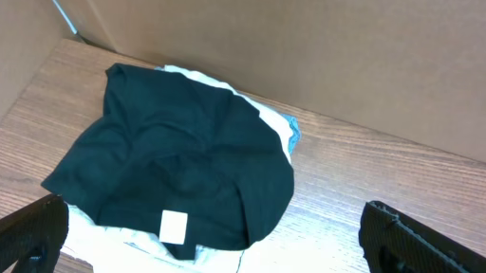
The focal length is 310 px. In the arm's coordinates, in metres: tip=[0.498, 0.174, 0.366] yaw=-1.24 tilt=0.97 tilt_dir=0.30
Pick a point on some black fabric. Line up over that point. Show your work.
Black fabric: pixel (179, 153)
Spot straight below the gripper: (200, 258)
Offset right in the picture ≈ -0.029 m
Offset up in the picture ≈ 0.115 m
Picture right, in the arm's axes = (cos(yaw), sin(yaw)) = (cos(-1.24), sin(-1.24)) = (0.325, -0.946)
Picture up, in the arm's axes = (-sin(yaw), cos(yaw)) = (0.946, 0.325)
Move = offset right × picture right + offset up × picture up = -0.029 × (0.325, -0.946) + 0.115 × (0.946, 0.325) = (0.099, 0.065) m
Target = tip + move = (0.498, 0.174) + (0.099, 0.065) = (0.597, 0.239) m
Distance to move = √(0.099² + 0.065²) = 0.118 m
Lined up before the move (within 0.02 m)? 0.118 ≥ 0.02, so no
